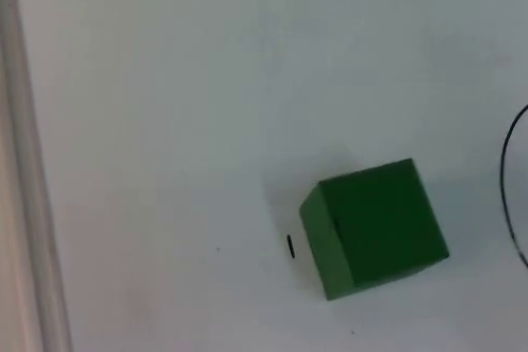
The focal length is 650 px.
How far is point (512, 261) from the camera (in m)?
0.359
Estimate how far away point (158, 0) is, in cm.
37.7
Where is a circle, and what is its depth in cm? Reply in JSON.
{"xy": [502, 185], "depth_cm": 37.8}
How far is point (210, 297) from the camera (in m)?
0.310
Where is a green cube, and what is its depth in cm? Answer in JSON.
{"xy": [375, 228], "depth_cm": 29.2}
